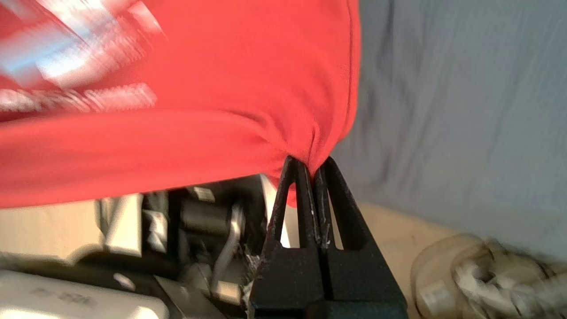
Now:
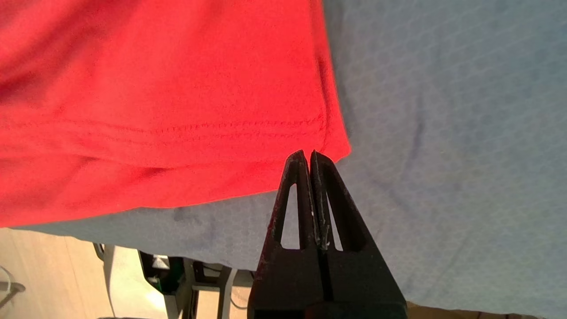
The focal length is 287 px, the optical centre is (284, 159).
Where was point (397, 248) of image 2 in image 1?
[377, 123]
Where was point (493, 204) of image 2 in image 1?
[450, 78]
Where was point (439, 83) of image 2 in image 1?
out of view
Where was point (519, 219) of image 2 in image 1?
[471, 94]
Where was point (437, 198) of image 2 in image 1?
[407, 71]
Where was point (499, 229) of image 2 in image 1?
[457, 105]
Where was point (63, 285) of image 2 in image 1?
hidden
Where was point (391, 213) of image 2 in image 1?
[372, 84]
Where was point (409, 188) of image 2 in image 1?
[386, 60]
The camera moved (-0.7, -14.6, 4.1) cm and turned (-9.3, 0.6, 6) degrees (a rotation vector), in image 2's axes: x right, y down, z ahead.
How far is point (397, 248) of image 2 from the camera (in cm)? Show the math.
In image 1: (377, 123)
Lens distortion: small
Corrected for the turn = (377, 123) rotated by (9.3, -0.6, -6) degrees = (370, 65)
Disparity in y = 65 − 248 = -183 px
Pixels from centre = 65 − 159 = -94 px
Depth = (focal length × move down − pixels from centre × move ahead) ÷ disparity = (287 × (-14.6) − (-94) × 4.1) ÷ (-183) = (-4190.2 − (-385.4)) ÷ (-183) = -3804.8 ÷ (-183) = 20.8 cm
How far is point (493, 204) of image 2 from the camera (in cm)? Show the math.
In image 1: (450, 78)
Lens distortion: small
Corrected for the turn = (450, 78) rotated by (9.3, -0.6, -6) degrees = (445, 7)
Disparity in y = 7 − 204 = -197 px
Pixels from centre = 7 − 159 = -152 px
Depth = (focal length × move down − pixels from centre × move ahead) ÷ disparity = (287 × (-14.6) − (-152) × 4.1) ÷ (-197) = (-4190.2 − (-623.2)) ÷ (-197) = -3567 ÷ (-197) = 18.1 cm
